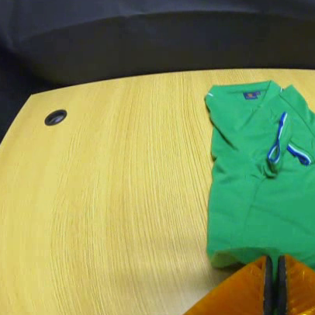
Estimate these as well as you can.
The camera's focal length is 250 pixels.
In this image, the depth of the shirt located at (288,188) is roughly 28.9cm.
Measured from the camera, the table located at (94,211) is 33.4cm away.
Taking depth into account, the shirt located at (288,188) and the table located at (94,211) are 26.8cm apart.
Going straight from the spot at pixel (279,213) to the spot at pixel (84,111) covers 44.4cm.
Of the two, the spot at pixel (221,67) and the spot at pixel (313,165), the one nearest the camera is the spot at pixel (313,165).
The spot at pixel (279,213) appears at a camera distance of 26.8cm.
The range from the camera to the spot at pixel (279,149) is 32.2cm.
